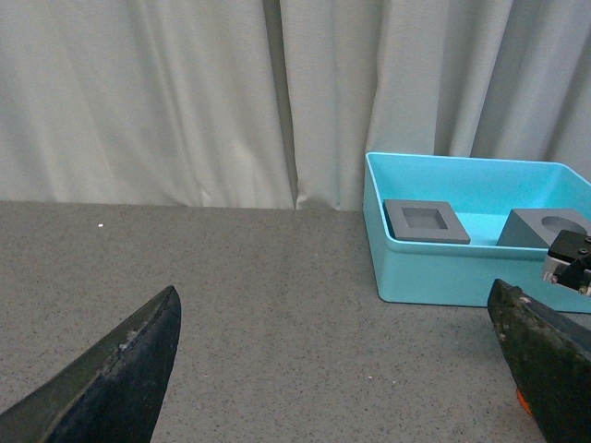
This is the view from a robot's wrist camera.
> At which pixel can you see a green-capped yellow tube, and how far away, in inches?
not visible
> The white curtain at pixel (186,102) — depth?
21.4 inches
